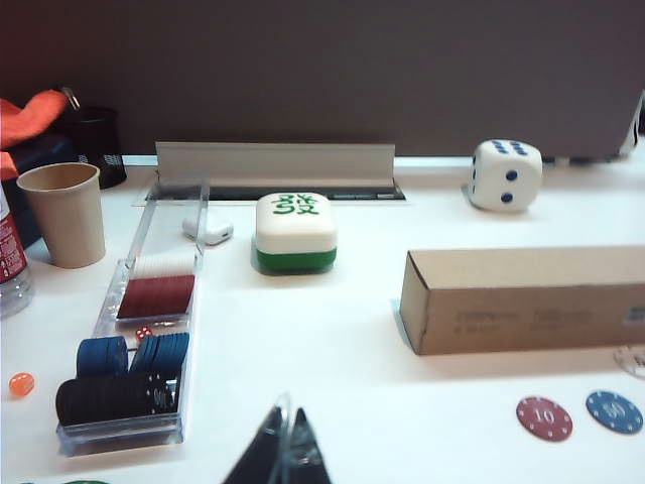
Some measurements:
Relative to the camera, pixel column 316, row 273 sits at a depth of 49.5 centimeters.
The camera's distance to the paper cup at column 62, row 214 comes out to 44.8 centimeters.
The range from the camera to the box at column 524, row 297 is 37.6 centimeters.
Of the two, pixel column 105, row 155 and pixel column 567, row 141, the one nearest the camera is pixel column 105, row 155.
